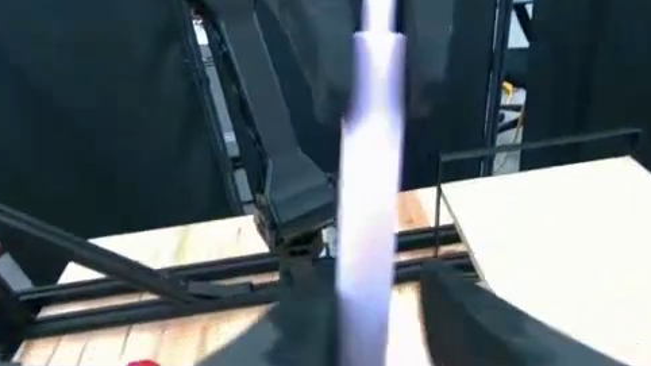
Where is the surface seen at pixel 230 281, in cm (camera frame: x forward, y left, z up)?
(56.7, 12.4, -12.9)

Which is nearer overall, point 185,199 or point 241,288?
point 241,288

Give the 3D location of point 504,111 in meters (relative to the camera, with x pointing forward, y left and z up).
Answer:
(1.500, -0.616, 0.245)

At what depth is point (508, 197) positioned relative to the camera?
1.353ft

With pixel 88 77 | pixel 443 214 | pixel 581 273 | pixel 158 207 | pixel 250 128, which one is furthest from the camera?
pixel 158 207

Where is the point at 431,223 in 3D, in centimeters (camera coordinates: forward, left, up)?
(61.6, -15.0, -5.8)

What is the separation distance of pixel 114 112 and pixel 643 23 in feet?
4.844

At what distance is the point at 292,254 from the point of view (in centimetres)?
50.6

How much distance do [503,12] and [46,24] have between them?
1.168 metres

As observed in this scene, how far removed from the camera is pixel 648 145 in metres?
1.411

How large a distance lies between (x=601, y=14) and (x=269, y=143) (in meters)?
1.172

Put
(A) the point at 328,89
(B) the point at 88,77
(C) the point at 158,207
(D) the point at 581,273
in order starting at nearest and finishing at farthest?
(A) the point at 328,89 < (D) the point at 581,273 < (B) the point at 88,77 < (C) the point at 158,207

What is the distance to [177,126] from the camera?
1.253m

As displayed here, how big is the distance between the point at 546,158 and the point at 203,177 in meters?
1.019

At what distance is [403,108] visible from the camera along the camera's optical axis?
0.085 metres

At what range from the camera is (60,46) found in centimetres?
111.6

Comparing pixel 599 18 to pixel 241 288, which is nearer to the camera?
pixel 241 288

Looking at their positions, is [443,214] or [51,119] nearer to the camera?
[443,214]

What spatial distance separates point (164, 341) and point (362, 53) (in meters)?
0.522

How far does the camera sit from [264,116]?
430 millimetres

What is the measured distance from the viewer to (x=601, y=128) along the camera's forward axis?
1363 millimetres

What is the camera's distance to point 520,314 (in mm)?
74

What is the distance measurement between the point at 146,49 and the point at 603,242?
1.127m
